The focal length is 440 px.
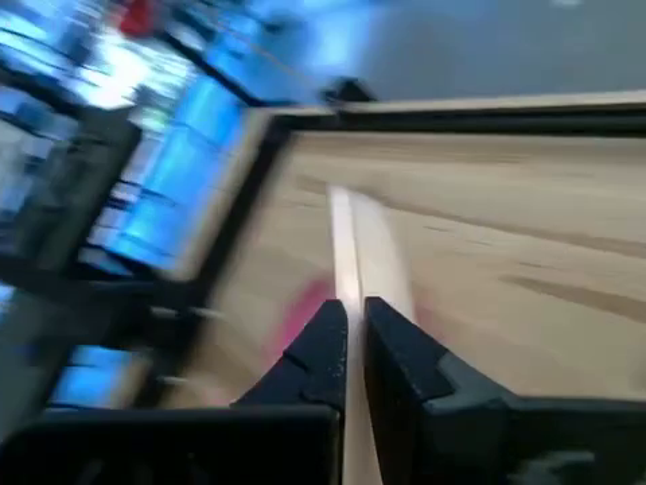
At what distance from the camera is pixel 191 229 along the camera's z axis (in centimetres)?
76.9

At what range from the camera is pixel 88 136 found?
0.924 metres

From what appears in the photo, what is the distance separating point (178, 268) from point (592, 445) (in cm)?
75.2

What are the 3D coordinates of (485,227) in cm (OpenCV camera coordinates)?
(14.9, -1.4, 40.7)

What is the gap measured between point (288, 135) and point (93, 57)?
8.162 feet

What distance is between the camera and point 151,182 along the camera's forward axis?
285.4cm

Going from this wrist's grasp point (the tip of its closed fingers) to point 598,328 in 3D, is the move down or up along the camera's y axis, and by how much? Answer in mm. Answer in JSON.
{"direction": "down", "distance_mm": 42}

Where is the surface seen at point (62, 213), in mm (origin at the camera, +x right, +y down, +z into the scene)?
(-523, -58, 860)

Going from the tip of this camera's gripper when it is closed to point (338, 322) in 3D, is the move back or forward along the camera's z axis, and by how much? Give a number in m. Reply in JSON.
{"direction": "back", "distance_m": 0.021}

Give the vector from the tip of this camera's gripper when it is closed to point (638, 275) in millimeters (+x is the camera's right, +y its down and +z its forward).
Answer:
(215, 4, 202)

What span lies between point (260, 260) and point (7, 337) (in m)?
0.866

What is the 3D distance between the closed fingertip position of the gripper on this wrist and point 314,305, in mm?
387

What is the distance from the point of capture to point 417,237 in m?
0.453

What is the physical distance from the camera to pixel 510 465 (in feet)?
0.128

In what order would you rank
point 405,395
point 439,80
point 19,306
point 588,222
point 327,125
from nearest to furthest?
point 405,395, point 588,222, point 327,125, point 19,306, point 439,80

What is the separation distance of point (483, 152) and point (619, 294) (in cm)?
18.7

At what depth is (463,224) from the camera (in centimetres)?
42.4

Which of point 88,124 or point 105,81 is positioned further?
point 105,81

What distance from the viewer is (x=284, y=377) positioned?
6.6 cm

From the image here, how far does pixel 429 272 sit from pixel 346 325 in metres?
0.353

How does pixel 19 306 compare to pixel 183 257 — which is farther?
pixel 19 306

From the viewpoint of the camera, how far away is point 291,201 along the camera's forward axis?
24.73 inches

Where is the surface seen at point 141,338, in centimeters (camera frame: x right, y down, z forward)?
(-25.6, 13.6, 61.0)

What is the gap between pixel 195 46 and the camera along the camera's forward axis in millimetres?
3068

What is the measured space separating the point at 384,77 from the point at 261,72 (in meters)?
1.274

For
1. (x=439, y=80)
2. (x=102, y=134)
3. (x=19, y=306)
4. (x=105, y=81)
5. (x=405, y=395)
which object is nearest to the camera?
(x=405, y=395)

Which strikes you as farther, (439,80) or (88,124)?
(439,80)
